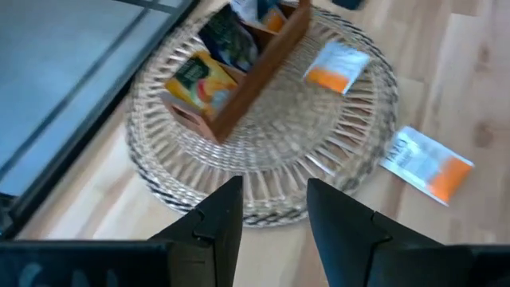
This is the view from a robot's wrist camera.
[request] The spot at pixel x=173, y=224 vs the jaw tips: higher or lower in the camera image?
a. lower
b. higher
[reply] a. lower
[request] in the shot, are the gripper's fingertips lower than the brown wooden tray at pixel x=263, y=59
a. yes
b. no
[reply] a. yes
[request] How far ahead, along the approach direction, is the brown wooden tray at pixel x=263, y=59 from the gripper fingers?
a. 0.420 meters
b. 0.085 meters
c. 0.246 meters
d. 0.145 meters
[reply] c. 0.246 meters
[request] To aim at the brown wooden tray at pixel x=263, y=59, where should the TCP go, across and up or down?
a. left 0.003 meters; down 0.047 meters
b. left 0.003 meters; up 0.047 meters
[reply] b. left 0.003 meters; up 0.047 meters
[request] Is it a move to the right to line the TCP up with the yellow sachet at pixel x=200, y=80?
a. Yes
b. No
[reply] b. No
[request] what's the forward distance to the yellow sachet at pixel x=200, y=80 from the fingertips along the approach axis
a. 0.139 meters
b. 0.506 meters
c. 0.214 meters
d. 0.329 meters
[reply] c. 0.214 meters
